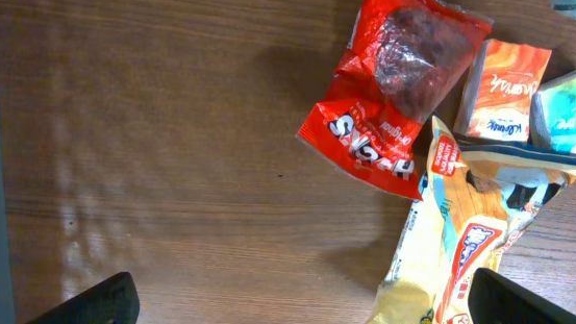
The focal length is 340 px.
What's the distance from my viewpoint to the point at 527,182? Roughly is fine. 23cm.
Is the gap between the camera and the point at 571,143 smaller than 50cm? Yes.
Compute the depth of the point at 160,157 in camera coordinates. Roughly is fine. 30cm.
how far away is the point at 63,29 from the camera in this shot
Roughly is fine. 28cm.
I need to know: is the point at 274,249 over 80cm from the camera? No.
